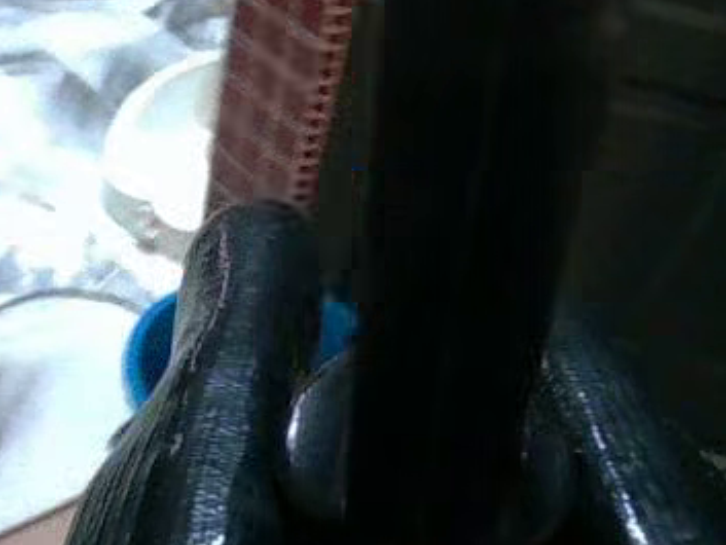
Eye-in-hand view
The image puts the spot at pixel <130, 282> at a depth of 121.7 centimetres.
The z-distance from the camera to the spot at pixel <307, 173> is 90.2 centimetres.
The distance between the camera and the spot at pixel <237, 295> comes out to 7.7 centimetres.
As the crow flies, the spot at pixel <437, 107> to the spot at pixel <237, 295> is 3.4 centimetres.
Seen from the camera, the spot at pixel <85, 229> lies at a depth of 128.2 centimetres.
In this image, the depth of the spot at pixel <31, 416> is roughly 99.8 centimetres.
